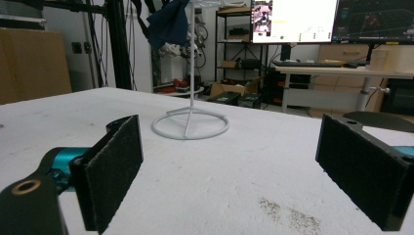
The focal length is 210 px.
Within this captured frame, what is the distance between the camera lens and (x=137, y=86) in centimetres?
246.3

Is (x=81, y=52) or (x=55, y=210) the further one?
(x=81, y=52)

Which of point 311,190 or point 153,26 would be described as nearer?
point 311,190

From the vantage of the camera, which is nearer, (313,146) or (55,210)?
(55,210)

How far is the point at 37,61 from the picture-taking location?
171.8 centimetres

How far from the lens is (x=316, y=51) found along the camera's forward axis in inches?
104.25

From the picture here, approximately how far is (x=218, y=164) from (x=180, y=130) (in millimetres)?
123

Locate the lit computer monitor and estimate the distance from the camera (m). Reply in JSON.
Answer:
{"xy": [294, 19], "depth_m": 1.561}

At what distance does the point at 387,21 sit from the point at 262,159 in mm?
1737

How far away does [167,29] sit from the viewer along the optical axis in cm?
25.5

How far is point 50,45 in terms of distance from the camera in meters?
1.78

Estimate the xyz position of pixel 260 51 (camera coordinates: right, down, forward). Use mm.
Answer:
(719, -885, 2866)

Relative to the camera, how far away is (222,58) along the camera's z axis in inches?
134.48

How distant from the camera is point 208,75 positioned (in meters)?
3.54

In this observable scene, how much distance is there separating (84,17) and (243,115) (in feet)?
7.17

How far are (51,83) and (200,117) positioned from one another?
77.46 inches

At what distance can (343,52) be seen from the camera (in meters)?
2.10

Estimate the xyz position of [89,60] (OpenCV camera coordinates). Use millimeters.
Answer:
(-1187, -572, 2128)
